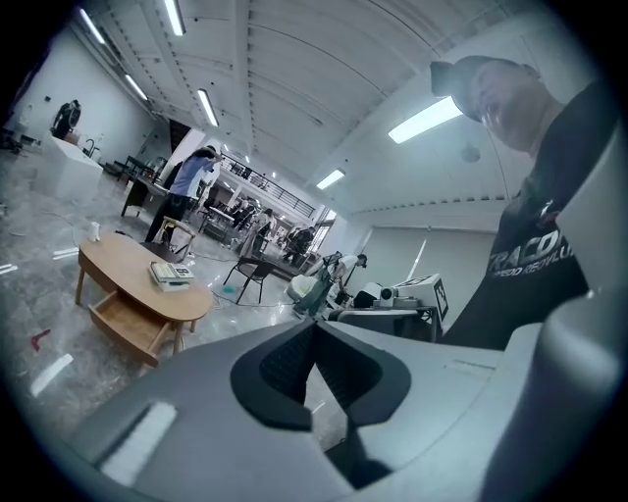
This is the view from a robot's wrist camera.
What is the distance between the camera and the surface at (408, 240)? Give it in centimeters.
Approximately 285.9 centimeters
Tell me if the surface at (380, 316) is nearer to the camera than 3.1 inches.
Nope
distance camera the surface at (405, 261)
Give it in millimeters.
Approximately 2721 millimeters
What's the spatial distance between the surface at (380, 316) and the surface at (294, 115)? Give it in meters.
Approximately 3.009 meters
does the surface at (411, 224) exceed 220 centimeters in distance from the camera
Yep
